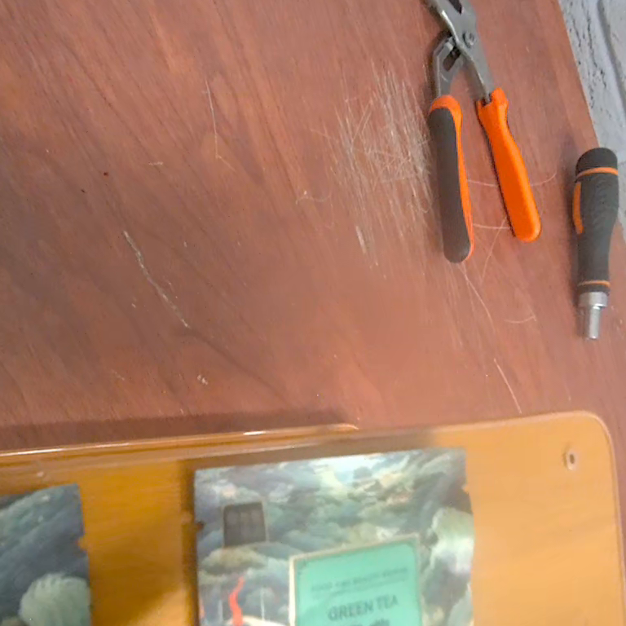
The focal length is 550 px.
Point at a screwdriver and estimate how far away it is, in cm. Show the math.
Position in the image: (597, 165)
Opposite edges: (593, 148), (598, 337)
Apparent size = sqrt((598 - 593)^2 + (337 - 148)^2) = 189 px
True size ≈ 15.3 cm
Distance from the camera = focal length * true size / apparent size = 550 * 15.3 / 189 = 44.5 cm
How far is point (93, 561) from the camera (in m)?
0.10
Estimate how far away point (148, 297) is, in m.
0.27
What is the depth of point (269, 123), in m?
0.32
